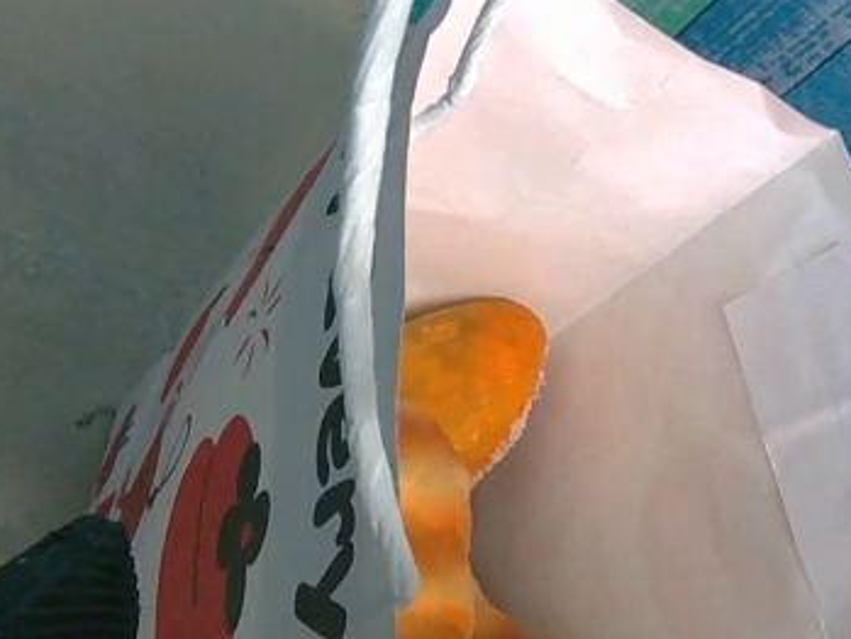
The paper bag seen at (740, 410) closer than 300 mm to the fingertips?
Yes
